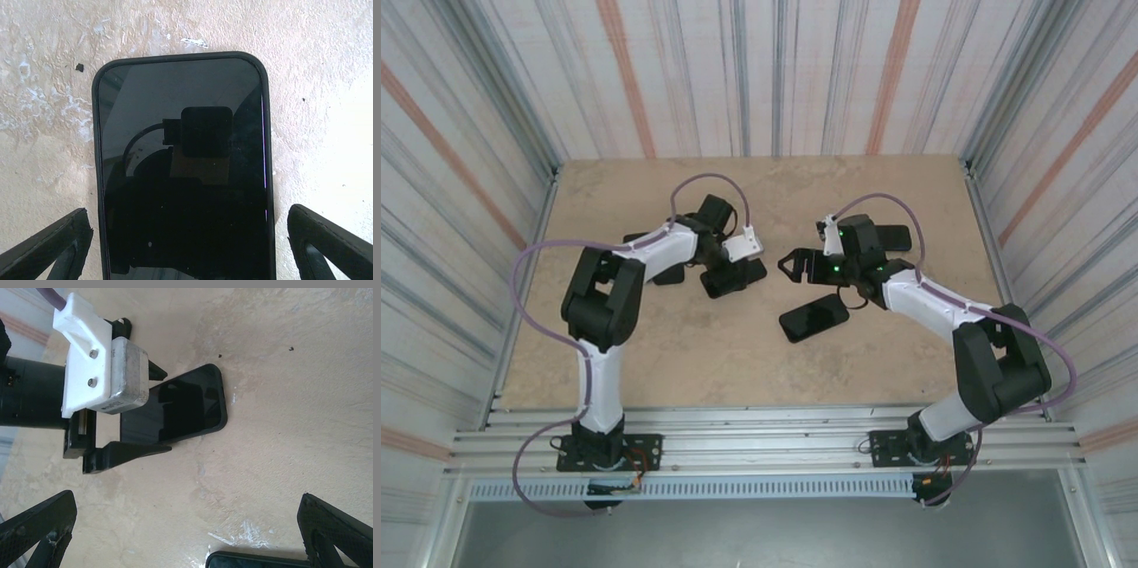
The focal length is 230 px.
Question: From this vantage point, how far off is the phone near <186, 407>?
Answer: Maybe 25 cm.

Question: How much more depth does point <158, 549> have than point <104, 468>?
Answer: Point <158, 549> sits 5 cm further back.

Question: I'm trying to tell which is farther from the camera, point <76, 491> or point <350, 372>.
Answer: Point <76, 491> is further.

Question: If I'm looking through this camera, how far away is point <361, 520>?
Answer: Roughly 15 cm.

